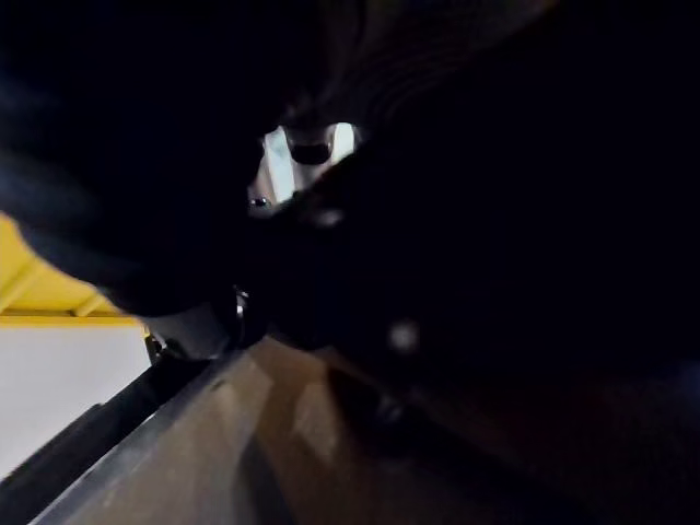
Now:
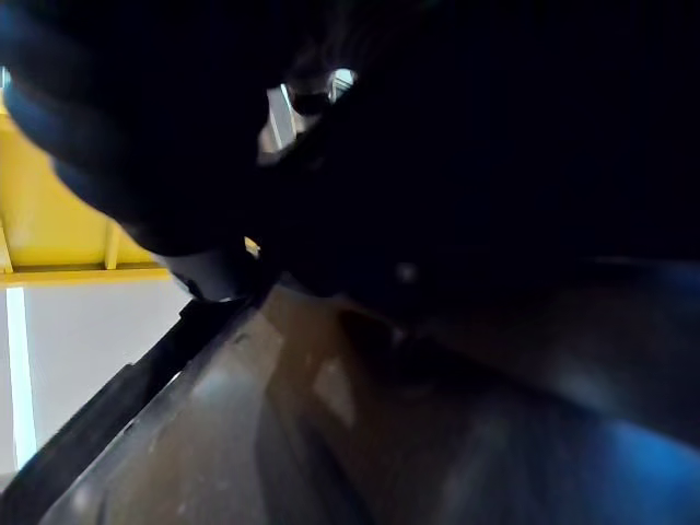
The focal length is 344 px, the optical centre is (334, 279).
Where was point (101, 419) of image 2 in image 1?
on the gripper
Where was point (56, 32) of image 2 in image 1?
on the gripper
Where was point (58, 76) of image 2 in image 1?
on the gripper
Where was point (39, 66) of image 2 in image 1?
on the gripper
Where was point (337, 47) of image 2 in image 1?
on the gripper
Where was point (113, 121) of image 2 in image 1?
on the gripper
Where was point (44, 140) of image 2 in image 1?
on the gripper
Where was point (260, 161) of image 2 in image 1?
on the gripper
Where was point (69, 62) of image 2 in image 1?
on the gripper
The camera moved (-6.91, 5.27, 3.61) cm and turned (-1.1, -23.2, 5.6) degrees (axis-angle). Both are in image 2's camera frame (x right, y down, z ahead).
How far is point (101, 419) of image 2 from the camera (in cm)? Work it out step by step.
Same point in image 1: it moves with the camera, so can't triangulate
Depth by eye ≈ 9.9 cm
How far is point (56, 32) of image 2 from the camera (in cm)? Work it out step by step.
Same point in image 1: it moves with the camera, so can't triangulate
Depth by eye ≈ 5.0 cm
